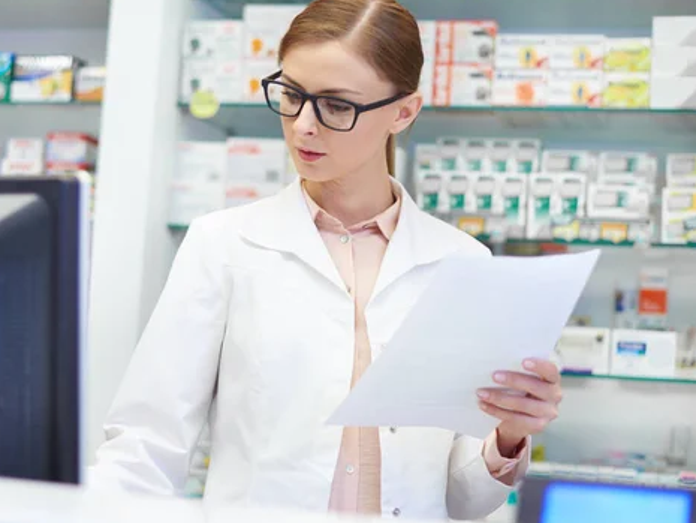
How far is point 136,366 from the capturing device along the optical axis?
177 centimetres

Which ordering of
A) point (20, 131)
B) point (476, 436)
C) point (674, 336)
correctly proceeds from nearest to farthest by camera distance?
point (476, 436) → point (674, 336) → point (20, 131)

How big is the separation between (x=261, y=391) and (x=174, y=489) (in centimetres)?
22

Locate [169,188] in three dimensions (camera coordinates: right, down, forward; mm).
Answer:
(-596, -245, 3535)

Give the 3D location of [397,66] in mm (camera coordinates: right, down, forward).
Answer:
(88, -348, 1896)

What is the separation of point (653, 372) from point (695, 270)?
450mm

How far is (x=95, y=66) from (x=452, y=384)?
2607 mm

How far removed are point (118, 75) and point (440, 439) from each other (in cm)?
206

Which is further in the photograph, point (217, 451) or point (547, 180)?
point (547, 180)

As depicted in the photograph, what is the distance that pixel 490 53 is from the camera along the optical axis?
131 inches

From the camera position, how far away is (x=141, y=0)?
11.4 ft

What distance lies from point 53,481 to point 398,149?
8.10ft

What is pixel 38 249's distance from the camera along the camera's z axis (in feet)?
3.18

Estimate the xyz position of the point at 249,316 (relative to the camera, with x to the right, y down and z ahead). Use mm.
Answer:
(-172, 96, 1842)

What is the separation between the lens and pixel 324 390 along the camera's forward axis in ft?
5.92

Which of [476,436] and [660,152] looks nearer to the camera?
[476,436]

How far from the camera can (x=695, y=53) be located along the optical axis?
126 inches

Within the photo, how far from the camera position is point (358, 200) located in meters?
1.97

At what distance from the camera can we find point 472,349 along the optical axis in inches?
58.9

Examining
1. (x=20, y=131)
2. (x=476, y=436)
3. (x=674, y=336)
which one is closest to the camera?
(x=476, y=436)

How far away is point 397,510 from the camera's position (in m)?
1.79

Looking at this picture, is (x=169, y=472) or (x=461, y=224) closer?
(x=169, y=472)

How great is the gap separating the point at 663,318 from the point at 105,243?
1.82 metres
